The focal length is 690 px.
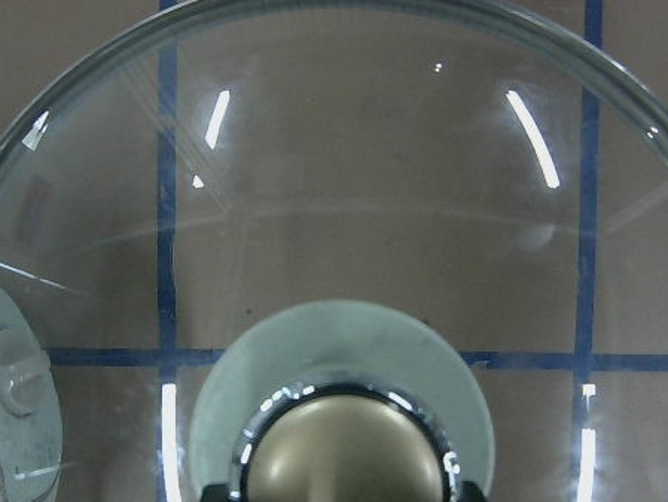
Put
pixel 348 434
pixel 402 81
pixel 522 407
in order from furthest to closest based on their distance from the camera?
pixel 522 407
pixel 402 81
pixel 348 434

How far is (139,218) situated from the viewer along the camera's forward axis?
0.350 meters

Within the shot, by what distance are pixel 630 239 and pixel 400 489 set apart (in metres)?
0.312

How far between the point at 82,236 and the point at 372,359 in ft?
0.718

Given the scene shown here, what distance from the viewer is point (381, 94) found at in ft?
1.155

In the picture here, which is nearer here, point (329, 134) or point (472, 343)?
point (329, 134)

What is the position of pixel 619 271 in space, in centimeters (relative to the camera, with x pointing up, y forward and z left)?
(-1.2, 40.0, -16.0)

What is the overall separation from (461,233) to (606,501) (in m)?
0.174

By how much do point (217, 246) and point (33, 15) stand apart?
0.160 meters

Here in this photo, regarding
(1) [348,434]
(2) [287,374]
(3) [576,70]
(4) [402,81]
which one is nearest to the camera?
(1) [348,434]

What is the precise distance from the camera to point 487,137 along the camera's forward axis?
0.360m

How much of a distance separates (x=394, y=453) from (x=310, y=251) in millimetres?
258

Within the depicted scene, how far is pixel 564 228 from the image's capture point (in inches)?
15.61

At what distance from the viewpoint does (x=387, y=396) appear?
0.137m

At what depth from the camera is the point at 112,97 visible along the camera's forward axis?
19.1cm

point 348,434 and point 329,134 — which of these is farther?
point 329,134

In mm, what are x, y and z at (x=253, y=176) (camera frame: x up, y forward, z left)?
(39, 364, 42)

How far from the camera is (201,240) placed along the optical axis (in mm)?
379

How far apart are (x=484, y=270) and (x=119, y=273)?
20.2cm

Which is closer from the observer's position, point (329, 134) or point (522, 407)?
point (329, 134)

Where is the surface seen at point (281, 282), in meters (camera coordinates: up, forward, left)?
(-0.017, 0.385, 0.029)

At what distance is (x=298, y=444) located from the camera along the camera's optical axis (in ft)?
0.435

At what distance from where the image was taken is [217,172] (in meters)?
0.353
